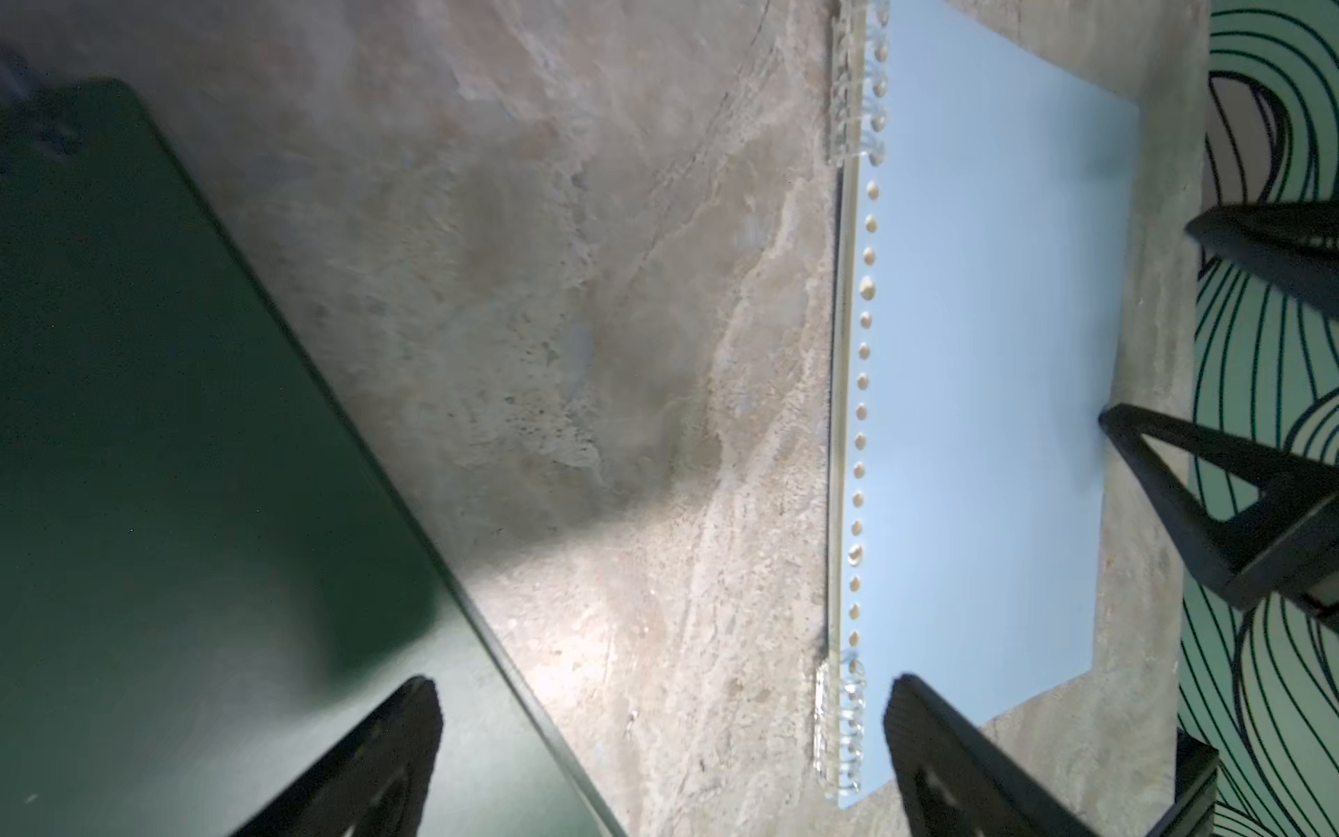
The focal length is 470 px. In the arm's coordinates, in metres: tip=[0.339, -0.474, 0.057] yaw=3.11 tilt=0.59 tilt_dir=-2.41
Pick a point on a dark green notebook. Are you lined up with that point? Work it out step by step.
Dark green notebook: at (230, 591)
Going straight down, the gripper lands at: (597, 607)
Offset right in the image ≈ -0.080 m
Offset up in the image ≈ 0.018 m
Image right, in the arm's axes = (cos(yaw), sin(yaw)) = (cos(3.11), sin(3.11)) = (-1.000, 0.032)
Image up, in the arm's axes = (-sin(yaw), cos(yaw)) = (-0.032, -1.000)
Move = offset right * image right + offset up * image up = -0.080 * (-1.000, 0.032) + 0.018 * (-0.032, -1.000) = (0.079, -0.021) m
Goal = tip + move = (0.339, -0.474) + (0.079, -0.021) = (0.418, -0.495) m
Distance to move = sqrt(0.079^2 + (-0.021)^2) = 0.082 m
Lined up (within 0.02 m)? 0.082 >= 0.02, so no
